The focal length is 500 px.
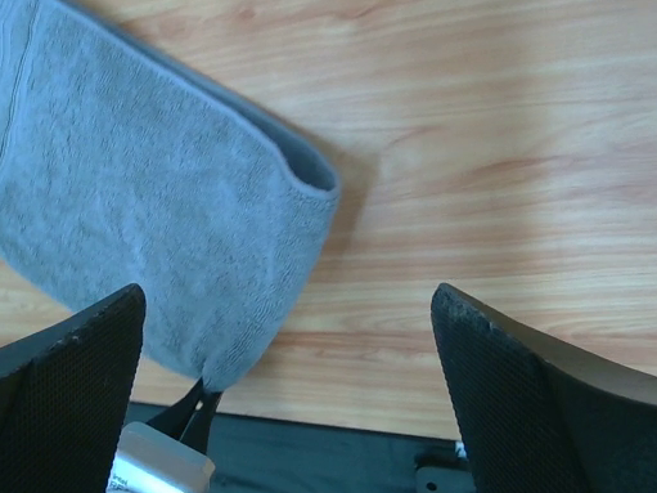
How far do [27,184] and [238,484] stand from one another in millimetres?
266

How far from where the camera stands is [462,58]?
0.24 m

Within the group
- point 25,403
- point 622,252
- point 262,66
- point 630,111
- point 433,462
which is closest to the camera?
point 25,403

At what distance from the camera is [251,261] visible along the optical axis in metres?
0.29

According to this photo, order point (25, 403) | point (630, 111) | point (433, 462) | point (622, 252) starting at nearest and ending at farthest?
point (25, 403) < point (630, 111) < point (622, 252) < point (433, 462)

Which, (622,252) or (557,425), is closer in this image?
(557,425)

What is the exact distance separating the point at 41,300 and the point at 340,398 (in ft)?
0.83

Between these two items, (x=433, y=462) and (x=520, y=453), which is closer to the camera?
(x=520, y=453)

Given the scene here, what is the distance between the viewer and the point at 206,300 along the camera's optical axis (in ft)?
1.01

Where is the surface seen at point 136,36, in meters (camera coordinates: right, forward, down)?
(-0.115, 0.286, -0.126)

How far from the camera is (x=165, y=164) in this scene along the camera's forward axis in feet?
0.95

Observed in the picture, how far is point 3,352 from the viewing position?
0.09m

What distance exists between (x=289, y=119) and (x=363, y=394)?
0.17 meters

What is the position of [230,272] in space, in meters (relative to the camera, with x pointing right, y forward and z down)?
(-0.059, 0.297, 0.015)

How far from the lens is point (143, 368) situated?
37.4 centimetres

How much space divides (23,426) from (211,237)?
0.22 meters

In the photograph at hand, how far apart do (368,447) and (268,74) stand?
24.0 centimetres

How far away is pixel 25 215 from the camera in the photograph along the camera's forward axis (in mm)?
333

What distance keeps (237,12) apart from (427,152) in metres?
0.13

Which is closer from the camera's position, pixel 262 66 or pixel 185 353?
pixel 262 66

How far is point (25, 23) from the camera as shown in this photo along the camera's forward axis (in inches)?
11.28

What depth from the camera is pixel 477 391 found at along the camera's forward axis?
0.381 feet

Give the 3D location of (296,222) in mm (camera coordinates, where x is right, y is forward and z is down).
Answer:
(-18, 269, -13)
